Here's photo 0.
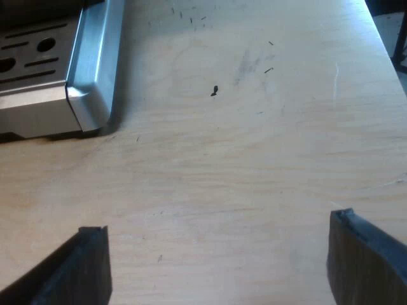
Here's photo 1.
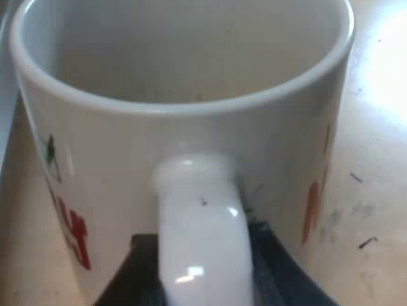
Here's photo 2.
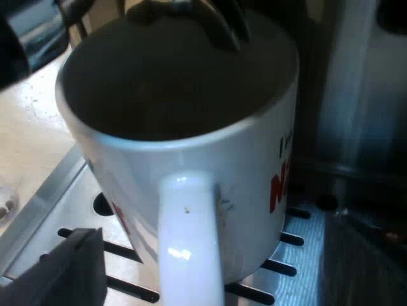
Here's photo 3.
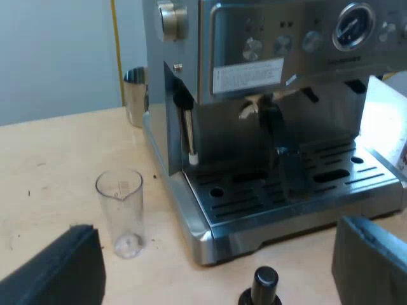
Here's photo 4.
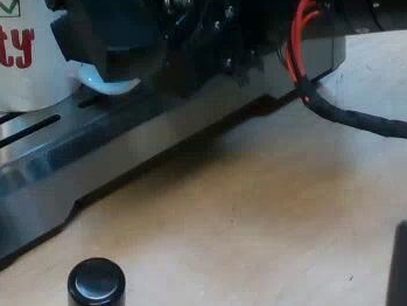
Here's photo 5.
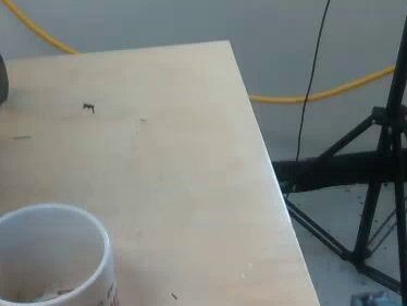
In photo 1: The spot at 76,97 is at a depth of 4.4 in.
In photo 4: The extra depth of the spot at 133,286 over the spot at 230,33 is 3.3 in.
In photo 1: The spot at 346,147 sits 11.2 in from the camera.
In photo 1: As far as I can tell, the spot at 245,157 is 4.8 in from the camera.
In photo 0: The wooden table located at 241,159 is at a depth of 13.1 in.
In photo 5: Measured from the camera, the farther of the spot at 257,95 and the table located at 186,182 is the spot at 257,95.
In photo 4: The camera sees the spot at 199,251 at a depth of 15.6 in.
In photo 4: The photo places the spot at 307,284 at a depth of 15.3 in.
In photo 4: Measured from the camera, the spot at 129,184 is 16.7 in away.
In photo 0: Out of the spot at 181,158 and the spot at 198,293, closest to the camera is the spot at 198,293.
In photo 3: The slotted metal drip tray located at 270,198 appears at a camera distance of 19.5 in.
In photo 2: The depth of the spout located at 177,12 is 4.9 in.
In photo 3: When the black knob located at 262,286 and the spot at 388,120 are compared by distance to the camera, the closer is the black knob located at 262,286.
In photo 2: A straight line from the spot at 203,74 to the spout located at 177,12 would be 1.9 in long.
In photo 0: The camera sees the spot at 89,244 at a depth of 3.8 in.
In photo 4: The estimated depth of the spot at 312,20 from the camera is 11.7 in.
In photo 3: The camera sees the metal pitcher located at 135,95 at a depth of 26.7 in.
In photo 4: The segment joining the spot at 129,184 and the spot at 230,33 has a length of 6.2 in.
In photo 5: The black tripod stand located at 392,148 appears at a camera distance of 50.6 in.
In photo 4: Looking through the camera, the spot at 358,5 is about 11.4 in away.
